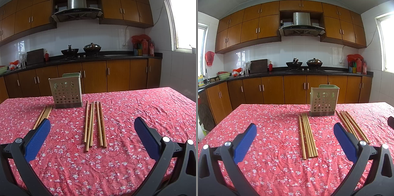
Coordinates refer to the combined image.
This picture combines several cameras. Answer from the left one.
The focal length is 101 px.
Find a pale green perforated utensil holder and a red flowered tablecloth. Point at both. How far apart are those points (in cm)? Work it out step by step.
Pale green perforated utensil holder: at (67, 93), depth ~ 41.8 cm
Red flowered tablecloth: at (150, 111), depth ~ 36.6 cm
Offset across the image ~ 35.4 cm
Depth offset = 41.8 - 36.6 = 5.2 cm
Straight-line distance = sqrt(offset across the image**2 + depth offset**2) = sqrt(35.4**2 + 5.2**2) = 35.8 cm
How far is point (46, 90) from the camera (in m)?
1.549
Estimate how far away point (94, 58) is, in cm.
147.3
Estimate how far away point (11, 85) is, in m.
1.425
